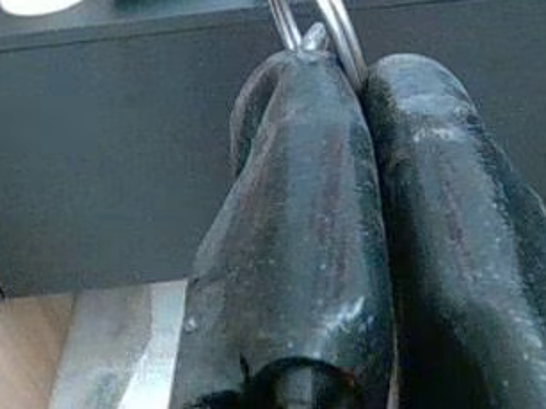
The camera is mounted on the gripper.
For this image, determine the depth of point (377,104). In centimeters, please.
Roughly 8.1 centimeters
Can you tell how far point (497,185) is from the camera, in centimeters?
Roughly 6.4 centimeters
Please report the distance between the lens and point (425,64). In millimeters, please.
Roughly 85 millimeters
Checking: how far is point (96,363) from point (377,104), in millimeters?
Roughly 1022 millimeters
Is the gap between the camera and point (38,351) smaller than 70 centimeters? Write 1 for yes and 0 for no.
0
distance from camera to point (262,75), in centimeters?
Roughly 8.9 centimeters
